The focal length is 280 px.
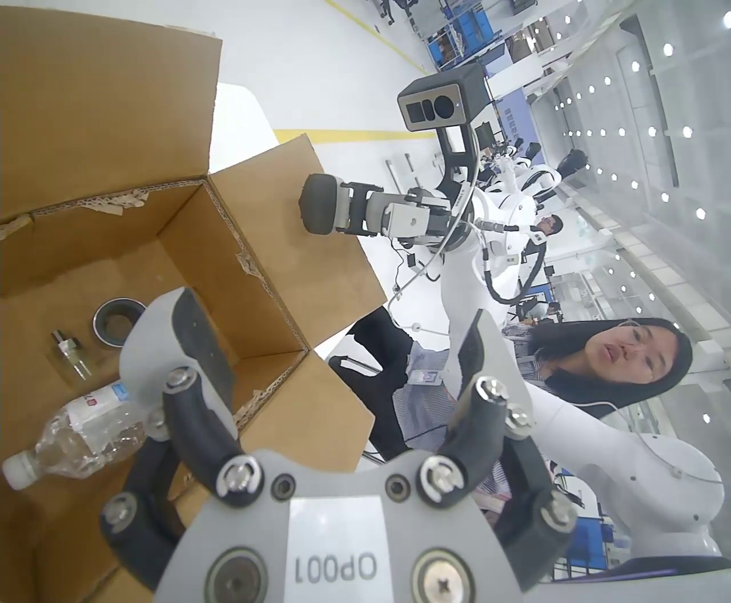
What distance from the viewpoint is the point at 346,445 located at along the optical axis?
294 millimetres

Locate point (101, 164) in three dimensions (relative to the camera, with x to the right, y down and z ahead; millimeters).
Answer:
(-182, -98, 190)

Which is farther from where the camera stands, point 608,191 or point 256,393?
point 608,191

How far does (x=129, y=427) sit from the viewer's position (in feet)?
0.892

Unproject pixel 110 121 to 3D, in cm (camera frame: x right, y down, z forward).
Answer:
(-16.5, -12.2, 17.6)

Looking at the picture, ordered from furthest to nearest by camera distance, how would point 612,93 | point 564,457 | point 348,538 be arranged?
1. point 612,93
2. point 564,457
3. point 348,538

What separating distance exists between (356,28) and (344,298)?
3.949 metres

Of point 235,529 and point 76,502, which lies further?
point 76,502

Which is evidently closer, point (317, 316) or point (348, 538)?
point (348, 538)

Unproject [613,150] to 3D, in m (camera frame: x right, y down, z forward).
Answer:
(5.955, -3.263, 5.621)

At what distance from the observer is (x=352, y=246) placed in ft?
1.197

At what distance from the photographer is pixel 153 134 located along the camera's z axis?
208mm

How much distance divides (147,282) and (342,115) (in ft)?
7.763

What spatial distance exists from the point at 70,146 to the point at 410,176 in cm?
333.3

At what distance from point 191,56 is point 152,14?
5.163ft

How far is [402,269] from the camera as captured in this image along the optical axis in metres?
2.410

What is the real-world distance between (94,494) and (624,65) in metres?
8.912

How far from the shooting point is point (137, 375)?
7.6 cm

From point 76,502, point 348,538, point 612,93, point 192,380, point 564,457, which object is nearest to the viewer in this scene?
point 348,538

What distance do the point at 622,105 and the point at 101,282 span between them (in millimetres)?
8696

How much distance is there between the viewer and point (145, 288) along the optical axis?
0.351 meters

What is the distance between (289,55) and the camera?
1816 mm

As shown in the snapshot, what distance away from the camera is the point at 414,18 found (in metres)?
4.973
